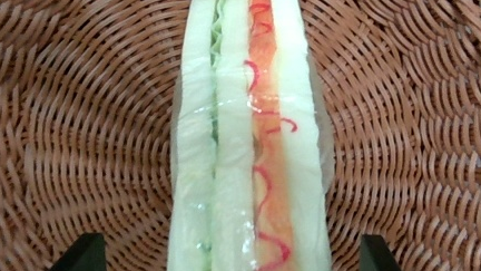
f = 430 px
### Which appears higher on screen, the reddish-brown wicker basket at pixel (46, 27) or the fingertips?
the reddish-brown wicker basket at pixel (46, 27)

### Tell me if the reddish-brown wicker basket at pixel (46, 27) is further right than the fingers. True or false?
false

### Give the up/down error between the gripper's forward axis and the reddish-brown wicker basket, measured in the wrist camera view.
3.2 in up

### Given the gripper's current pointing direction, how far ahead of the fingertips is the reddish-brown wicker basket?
approximately 2.7 in

